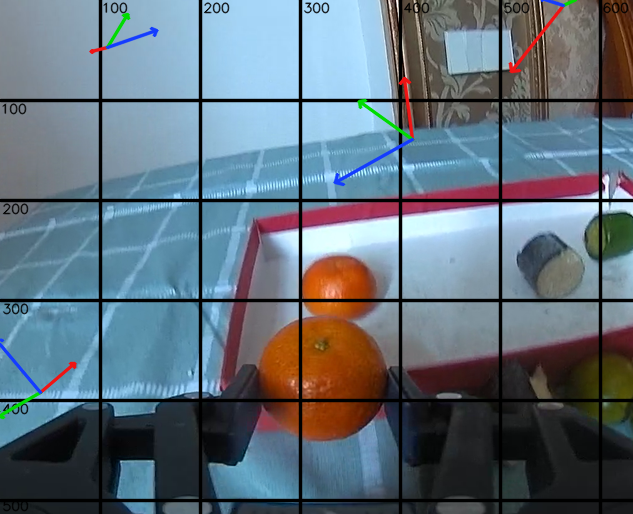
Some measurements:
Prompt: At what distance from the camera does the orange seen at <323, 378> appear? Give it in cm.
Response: 13.2

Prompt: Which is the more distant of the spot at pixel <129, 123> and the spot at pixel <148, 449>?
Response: spot at pixel <129, 123>

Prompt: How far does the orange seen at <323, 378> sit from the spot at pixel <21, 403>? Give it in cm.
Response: 23.0

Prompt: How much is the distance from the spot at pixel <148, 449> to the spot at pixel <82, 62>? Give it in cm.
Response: 85.7

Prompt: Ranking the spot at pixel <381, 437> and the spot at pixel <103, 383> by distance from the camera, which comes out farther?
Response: spot at pixel <103, 383>

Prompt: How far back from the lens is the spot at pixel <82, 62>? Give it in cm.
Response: 73.5

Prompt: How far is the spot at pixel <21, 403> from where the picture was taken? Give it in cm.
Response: 24.6

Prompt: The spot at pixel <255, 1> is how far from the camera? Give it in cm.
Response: 78.2

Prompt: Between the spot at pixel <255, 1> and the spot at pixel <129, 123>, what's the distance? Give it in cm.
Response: 33.0

